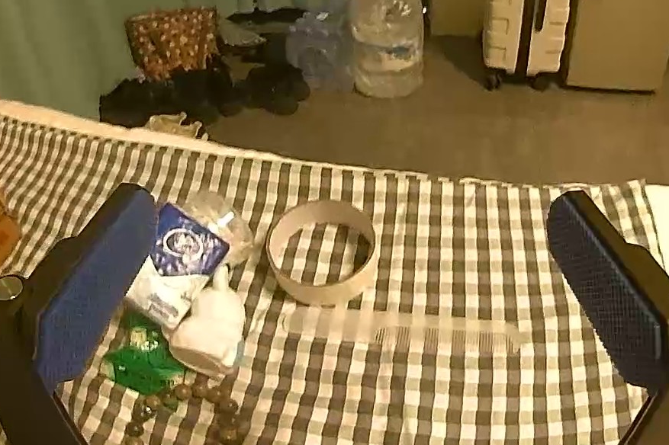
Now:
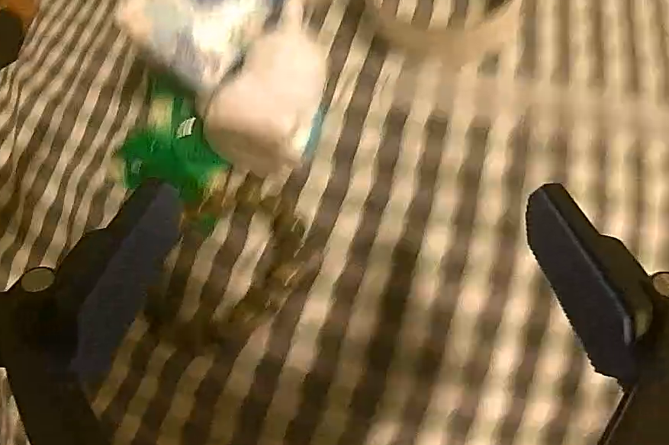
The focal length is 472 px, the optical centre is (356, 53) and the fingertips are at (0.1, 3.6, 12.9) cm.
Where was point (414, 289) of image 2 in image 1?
[307, 443]
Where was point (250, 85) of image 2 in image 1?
[197, 324]
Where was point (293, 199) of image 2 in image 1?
[228, 390]
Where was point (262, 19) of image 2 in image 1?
[203, 283]
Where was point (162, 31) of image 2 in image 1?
[141, 293]
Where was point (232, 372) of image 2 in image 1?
out of view
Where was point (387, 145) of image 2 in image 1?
[286, 358]
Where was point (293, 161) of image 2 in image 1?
[226, 368]
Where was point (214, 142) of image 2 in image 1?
[176, 357]
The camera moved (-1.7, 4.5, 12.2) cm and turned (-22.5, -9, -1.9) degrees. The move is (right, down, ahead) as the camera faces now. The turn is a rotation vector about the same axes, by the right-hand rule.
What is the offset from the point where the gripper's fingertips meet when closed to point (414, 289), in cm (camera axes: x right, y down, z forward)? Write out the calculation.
In image 1: (307, 443)
Lens distortion: too large to triangulate
Estimated depth ≈ 15.8 cm
Right of the camera ≈ 2.2 cm
Down from the camera ≈ 8.8 cm
From the fingertips = (right, down, depth) - fingertips = (2.2, 8.8, 15.8) - (0.1, 3.6, 12.9) = (2.1, 5.2, 2.9) cm
Is that point where the fingertips would close? no
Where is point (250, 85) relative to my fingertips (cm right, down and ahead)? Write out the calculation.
In image 1: (197, 324)
Lens distortion: too large to triangulate
Estimated depth ≈ 17.5 cm
Right of the camera = (x - centre x) * depth / focal length = (250 - 356) * 17.5 / 472 = -3.9 cm
Down from the camera = (y - centre y) * depth / focal length = (85 - 53) * 17.5 / 472 = 1.2 cm
From the fingertips = (right, down, depth) - fingertips = (-3.9, 1.2, 17.5) - (0.1, 3.6, 12.9) = (-4.0, -2.4, 4.6) cm
Is that point where the fingertips would close? no
